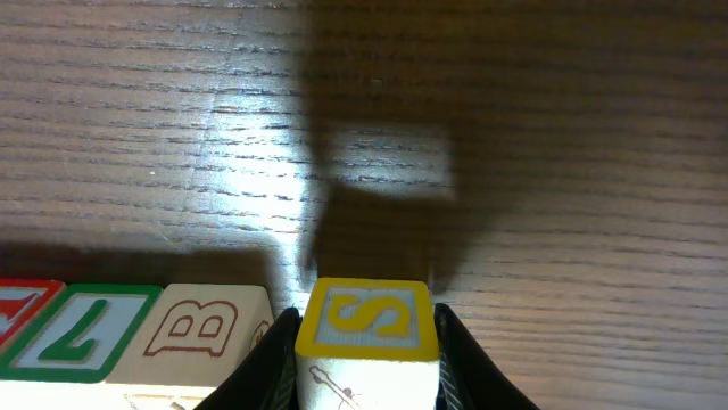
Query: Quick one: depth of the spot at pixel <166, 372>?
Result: 3.2 inches
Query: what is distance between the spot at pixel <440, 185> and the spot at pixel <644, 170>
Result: 1.7 inches
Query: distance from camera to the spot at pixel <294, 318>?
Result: 3.4 inches
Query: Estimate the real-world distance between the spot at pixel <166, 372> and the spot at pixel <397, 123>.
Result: 2.9 inches
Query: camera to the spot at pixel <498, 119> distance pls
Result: 2.9 inches
